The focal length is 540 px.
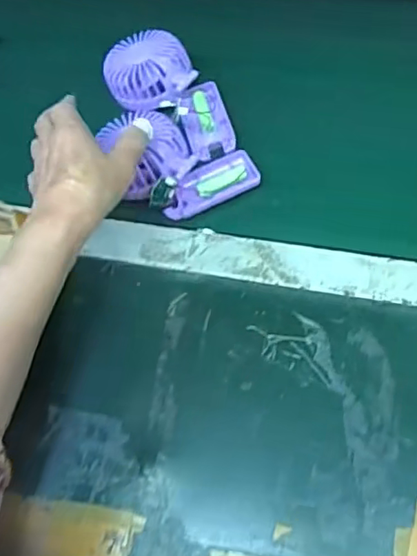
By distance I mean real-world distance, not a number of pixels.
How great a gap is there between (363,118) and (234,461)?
61.3cm

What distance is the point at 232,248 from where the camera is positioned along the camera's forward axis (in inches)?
19.35

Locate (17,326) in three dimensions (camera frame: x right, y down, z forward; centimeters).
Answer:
(-11.2, 2.7, 35.6)

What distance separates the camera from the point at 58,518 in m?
0.429

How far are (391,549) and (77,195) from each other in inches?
12.73

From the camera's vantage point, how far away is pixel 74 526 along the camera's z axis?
42.5 centimetres

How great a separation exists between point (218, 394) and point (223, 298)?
0.266 feet

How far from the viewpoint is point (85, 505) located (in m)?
0.431

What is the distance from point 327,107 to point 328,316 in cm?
51.0

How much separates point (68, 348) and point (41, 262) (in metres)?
0.139

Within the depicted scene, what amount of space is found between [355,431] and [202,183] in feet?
0.845

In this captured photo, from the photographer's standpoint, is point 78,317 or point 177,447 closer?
point 177,447

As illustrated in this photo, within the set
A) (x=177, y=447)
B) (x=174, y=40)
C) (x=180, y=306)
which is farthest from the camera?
(x=174, y=40)

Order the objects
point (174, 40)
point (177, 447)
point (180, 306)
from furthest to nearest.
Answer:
point (174, 40) > point (180, 306) > point (177, 447)

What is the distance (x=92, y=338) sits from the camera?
487mm

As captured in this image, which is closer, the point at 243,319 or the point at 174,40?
the point at 243,319

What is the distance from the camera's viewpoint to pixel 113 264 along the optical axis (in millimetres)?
502

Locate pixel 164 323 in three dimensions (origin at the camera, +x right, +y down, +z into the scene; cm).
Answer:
(-3.4, 3.5, 47.8)

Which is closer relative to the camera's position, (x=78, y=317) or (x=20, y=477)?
(x=20, y=477)

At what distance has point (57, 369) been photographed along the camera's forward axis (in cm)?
48.1

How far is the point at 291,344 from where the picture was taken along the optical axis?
450mm

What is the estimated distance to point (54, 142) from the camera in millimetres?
425

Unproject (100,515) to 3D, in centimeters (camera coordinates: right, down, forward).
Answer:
(-7.3, 16.7, 42.8)
